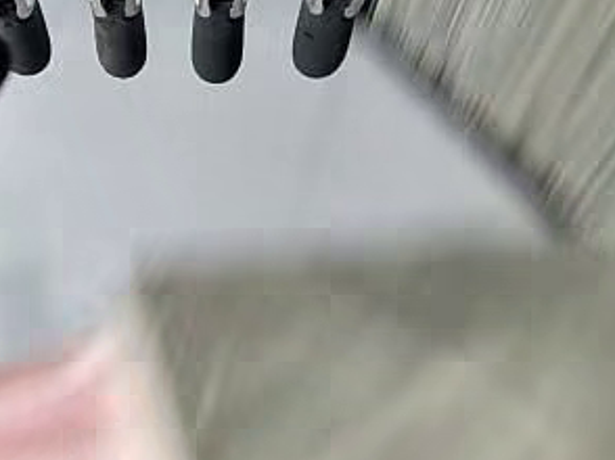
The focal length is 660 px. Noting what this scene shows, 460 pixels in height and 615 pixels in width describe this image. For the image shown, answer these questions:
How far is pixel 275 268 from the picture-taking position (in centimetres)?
23.2

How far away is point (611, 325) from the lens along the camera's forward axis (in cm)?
25.0

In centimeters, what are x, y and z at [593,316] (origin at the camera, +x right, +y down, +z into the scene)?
(9.5, 3.0, 25.2)

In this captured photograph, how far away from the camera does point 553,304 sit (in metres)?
0.252

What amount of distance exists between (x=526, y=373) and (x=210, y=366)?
0.099 metres

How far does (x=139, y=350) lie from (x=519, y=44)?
1.047m

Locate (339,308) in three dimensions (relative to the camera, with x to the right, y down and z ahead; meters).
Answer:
(0.010, 0.026, 0.226)

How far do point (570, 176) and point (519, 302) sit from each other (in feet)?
2.881

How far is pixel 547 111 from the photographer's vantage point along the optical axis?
1088 mm

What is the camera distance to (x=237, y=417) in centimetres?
18.6

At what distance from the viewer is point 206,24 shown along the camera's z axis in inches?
6.55

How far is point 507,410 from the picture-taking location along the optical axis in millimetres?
211

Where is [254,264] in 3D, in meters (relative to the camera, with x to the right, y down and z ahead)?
(-0.019, 0.012, 0.230)

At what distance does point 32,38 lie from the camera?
136 mm

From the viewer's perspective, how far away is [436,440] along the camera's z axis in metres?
0.197

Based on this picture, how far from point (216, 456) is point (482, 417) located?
0.262 ft
